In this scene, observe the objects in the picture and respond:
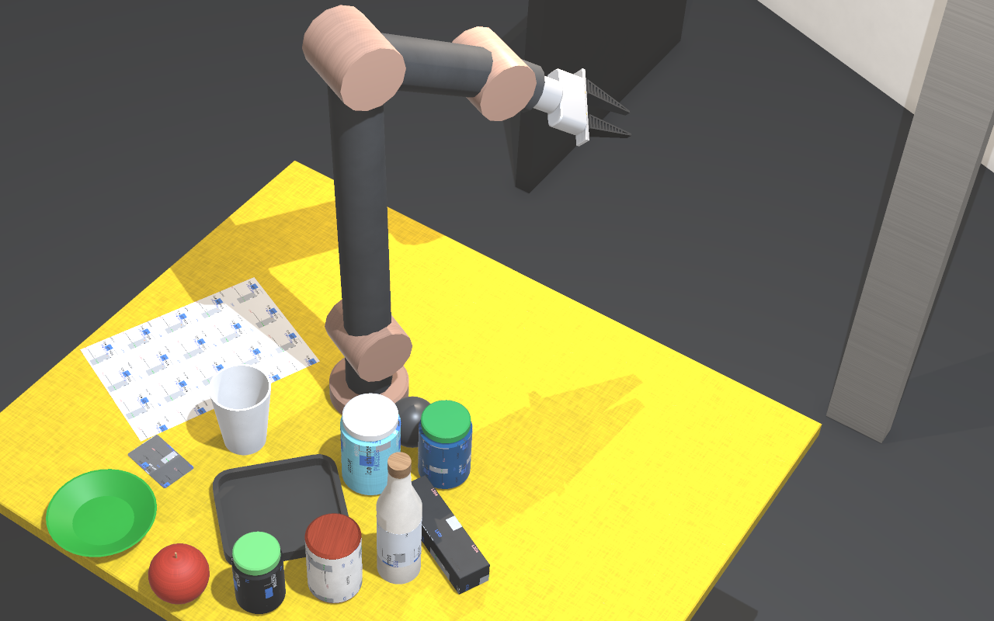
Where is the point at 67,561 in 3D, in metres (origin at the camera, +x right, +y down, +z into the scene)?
(-0.858, 0.502, 3.338)

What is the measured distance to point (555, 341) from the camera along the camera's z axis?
8.504 feet

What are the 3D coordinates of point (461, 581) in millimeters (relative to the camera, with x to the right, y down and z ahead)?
(-47, 364, 2244)

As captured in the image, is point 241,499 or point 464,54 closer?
point 464,54

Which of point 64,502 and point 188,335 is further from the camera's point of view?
point 188,335

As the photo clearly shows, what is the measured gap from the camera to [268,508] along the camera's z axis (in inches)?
92.34

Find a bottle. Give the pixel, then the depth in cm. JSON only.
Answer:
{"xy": [398, 524], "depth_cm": 217.2}

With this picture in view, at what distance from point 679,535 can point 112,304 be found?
1892 mm

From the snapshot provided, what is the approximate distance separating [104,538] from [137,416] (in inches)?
8.73

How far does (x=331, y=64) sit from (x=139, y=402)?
2.369ft

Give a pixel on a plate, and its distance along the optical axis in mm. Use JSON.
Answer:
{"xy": [101, 512], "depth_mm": 2326}

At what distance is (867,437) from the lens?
3.654 meters

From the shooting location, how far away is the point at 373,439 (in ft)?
7.484

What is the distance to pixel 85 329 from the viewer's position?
3.768 m

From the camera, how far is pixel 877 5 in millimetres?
4368

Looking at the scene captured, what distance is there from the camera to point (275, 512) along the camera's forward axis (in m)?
2.340

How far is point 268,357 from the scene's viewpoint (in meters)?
2.543

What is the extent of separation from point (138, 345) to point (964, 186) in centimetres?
154.2

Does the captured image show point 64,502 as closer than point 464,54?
No
